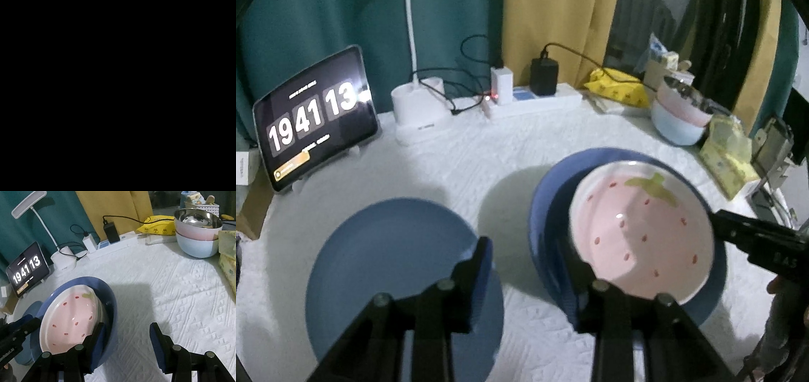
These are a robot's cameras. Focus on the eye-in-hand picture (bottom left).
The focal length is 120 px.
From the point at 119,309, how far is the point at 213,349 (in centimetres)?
18.4

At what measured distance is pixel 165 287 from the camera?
21.7 centimetres

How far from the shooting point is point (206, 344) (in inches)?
4.67

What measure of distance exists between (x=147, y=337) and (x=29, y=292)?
0.550 m

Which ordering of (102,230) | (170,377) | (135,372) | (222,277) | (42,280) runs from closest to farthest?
(170,377) < (135,372) < (222,277) < (102,230) < (42,280)

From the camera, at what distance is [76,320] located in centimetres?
18.1

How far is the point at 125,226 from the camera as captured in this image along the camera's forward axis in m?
0.391

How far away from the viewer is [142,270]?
0.275 meters

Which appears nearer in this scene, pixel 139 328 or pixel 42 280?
pixel 139 328

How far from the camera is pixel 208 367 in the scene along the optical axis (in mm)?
43

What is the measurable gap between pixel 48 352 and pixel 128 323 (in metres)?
0.149

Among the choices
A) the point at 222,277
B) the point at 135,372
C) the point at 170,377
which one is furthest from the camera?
the point at 222,277

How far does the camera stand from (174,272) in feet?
0.768

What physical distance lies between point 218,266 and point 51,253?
612mm

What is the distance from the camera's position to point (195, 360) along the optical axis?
0.057m

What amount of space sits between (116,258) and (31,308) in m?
0.321

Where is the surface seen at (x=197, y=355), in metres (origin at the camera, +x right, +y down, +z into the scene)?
(0.058, 0.051, 0.060)

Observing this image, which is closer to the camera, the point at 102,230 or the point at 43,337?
the point at 43,337

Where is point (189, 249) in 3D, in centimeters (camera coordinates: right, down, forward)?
(15.7, -8.6, 21.5)

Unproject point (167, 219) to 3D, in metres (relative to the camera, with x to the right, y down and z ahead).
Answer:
(0.133, -0.190, 0.269)

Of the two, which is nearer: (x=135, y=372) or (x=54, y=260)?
(x=135, y=372)

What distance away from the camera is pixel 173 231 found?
290 millimetres

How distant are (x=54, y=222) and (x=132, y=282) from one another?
38.5 centimetres
